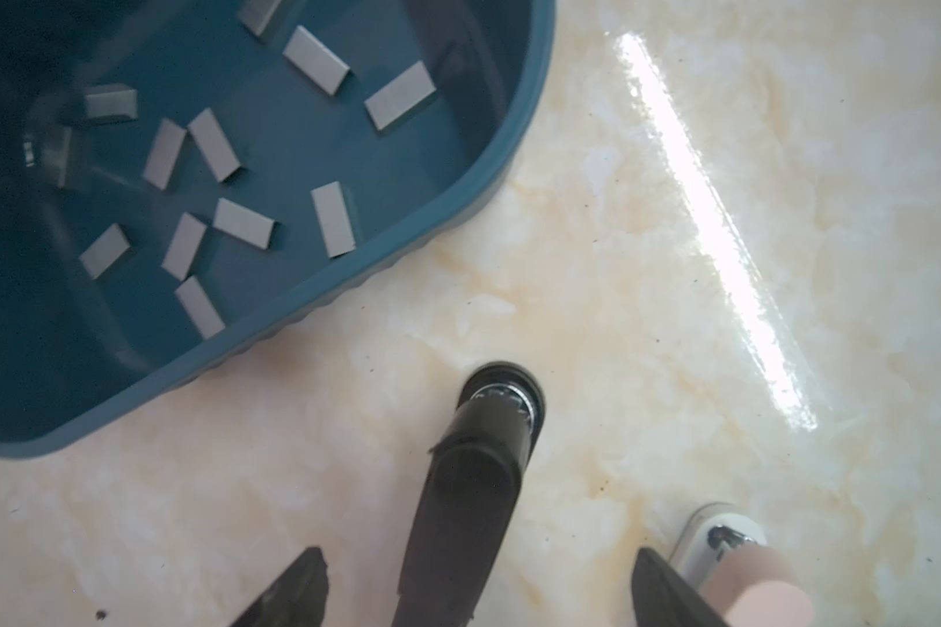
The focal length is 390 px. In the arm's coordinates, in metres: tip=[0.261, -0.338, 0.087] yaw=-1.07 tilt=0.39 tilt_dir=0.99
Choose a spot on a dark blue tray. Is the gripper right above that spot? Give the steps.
Dark blue tray: pixel (59, 349)
Going straight down, the gripper lands at: (482, 534)
Offset right in the image ≈ -0.193 m
Offset up in the image ≈ 0.041 m
Image right, in the arm's axes = (cos(yaw), sin(yaw)) = (cos(-1.07), sin(-1.07)) = (0.480, -0.877)
Image up, in the arm's axes = (-sin(yaw), cos(yaw)) = (0.877, 0.480)
Move = offset right * image right + offset up * image up = -0.193 * (0.480, -0.877) + 0.041 * (0.877, 0.480) = (-0.057, 0.189) m
Goal = tip + move = (0.261, -0.338) + (-0.057, 0.189) = (0.204, -0.149) m
Distance to move = sqrt((-0.057)^2 + 0.189^2) = 0.197 m
Lined up (within 0.02 m)? 0.197 >= 0.02, so no
